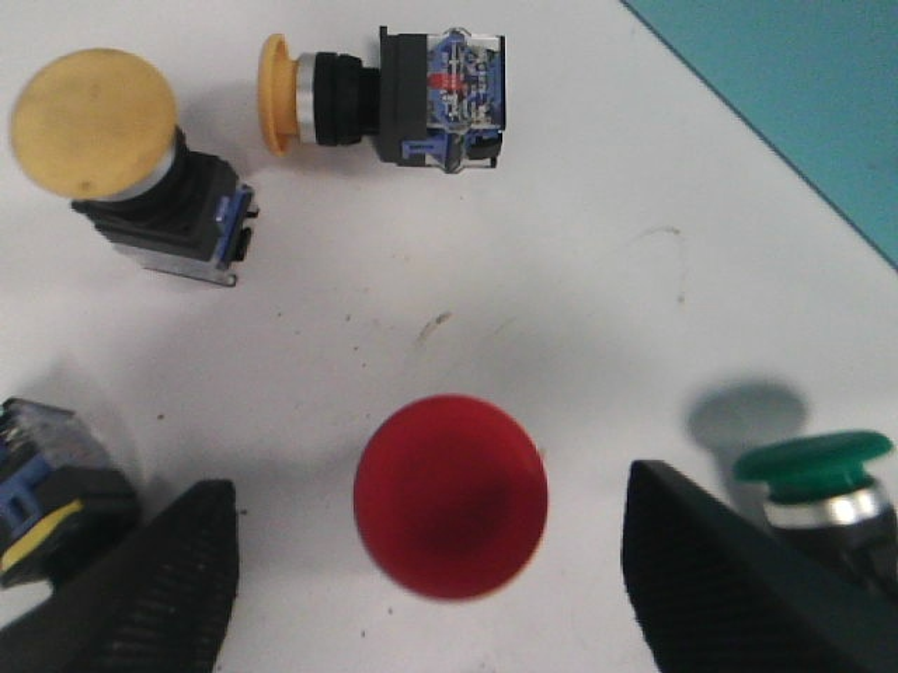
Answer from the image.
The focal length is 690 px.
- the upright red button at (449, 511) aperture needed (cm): 3.8
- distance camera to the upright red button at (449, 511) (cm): 13.4
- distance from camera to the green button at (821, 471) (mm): 171
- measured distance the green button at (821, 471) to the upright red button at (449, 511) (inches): 3.9
